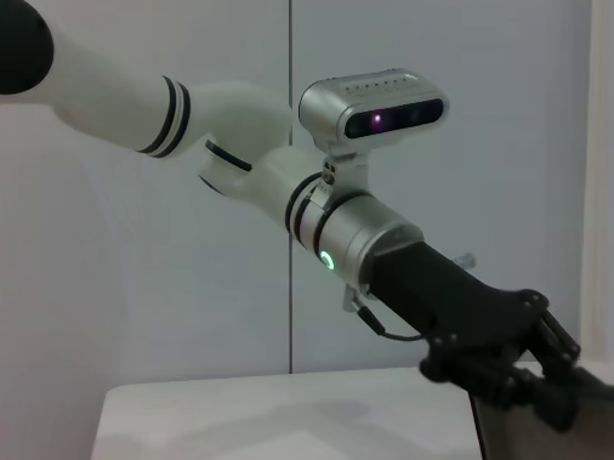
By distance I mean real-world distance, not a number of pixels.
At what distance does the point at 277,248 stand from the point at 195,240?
0.087 m

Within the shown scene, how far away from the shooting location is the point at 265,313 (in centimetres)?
79.6

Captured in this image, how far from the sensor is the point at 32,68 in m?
0.404

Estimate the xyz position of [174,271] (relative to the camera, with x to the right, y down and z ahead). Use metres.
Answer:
(-0.138, 0.043, 0.767)

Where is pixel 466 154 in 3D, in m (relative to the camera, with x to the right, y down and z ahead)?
(0.179, -0.085, 0.825)

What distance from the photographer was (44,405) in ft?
2.466

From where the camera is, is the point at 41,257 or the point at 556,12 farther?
the point at 556,12

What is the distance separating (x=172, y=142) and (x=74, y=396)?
0.378 metres

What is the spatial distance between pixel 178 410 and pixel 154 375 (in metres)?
0.098

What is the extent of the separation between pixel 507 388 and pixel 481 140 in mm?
491

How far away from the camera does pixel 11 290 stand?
2.399ft

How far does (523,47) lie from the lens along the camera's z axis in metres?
0.824

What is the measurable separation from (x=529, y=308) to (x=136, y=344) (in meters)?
0.474

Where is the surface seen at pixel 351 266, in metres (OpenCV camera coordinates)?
(0.028, 0.023, 0.465)

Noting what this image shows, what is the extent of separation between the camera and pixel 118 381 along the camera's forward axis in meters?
0.766

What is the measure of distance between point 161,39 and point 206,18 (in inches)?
1.95

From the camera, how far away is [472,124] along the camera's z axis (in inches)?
32.35

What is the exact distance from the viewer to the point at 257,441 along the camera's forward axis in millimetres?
619

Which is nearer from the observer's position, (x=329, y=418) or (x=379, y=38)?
(x=329, y=418)

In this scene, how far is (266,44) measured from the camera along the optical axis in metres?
0.756
